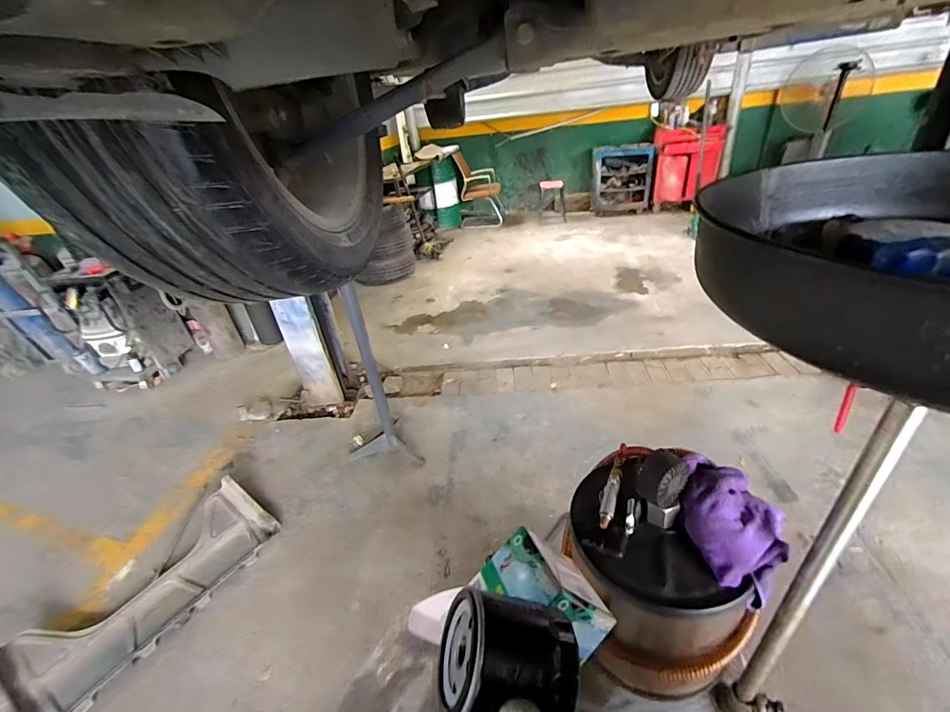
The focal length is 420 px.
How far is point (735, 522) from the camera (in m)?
0.52
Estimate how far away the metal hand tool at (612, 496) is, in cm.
63.4
